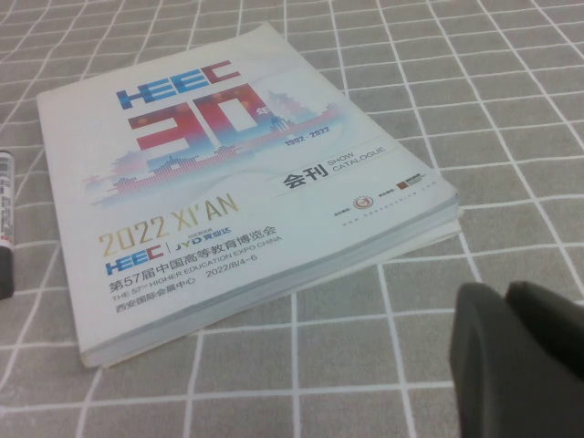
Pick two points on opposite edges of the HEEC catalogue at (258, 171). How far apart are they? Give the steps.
True span ≈ 21.4 cm
Edge pixels: (60, 234), (384, 131)
Span in pixels = √((384 − 60)² + (234 − 131)²) = 340 px
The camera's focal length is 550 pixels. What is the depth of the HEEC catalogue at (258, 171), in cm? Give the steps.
Depth = focal length × true span ÷ span in pixels = 550 × 21.4 ÷ 340 = 34.6 cm
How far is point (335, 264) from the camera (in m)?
0.297
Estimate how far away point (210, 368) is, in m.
0.268
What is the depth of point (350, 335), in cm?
27.1
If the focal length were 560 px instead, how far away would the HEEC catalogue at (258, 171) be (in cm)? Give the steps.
Depth = focal length × true span ÷ span in pixels = 560 × 21.4 ÷ 340 = 35.2 cm
